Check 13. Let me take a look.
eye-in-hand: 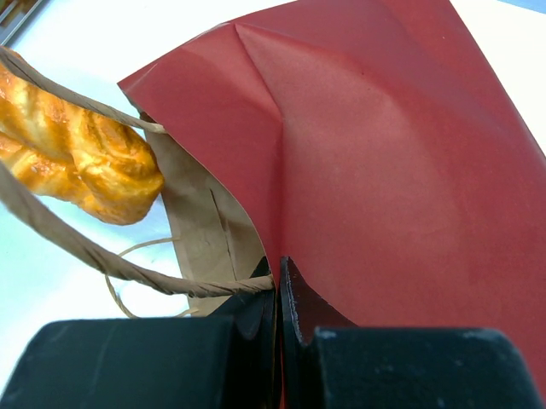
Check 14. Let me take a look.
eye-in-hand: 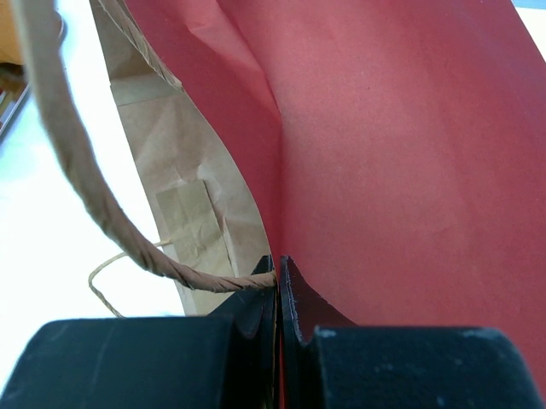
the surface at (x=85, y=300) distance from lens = 13.5in
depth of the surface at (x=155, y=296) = 13.2in
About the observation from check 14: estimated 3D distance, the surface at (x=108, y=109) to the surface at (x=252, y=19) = 9.5in
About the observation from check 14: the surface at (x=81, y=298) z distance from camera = 13.6in
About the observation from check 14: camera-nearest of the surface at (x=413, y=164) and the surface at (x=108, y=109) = the surface at (x=413, y=164)
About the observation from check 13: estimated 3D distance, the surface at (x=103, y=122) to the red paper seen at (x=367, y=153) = 8.0in
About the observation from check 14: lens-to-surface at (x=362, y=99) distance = 10.0in
